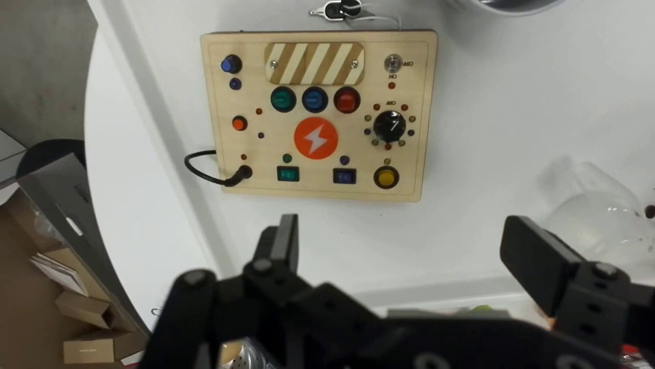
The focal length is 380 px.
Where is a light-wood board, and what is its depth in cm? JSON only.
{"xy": [317, 191], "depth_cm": 35.9}
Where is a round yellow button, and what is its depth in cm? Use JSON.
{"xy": [386, 177], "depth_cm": 34.0}
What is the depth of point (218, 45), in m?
0.316
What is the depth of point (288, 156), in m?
0.347
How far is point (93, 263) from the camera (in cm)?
56.3
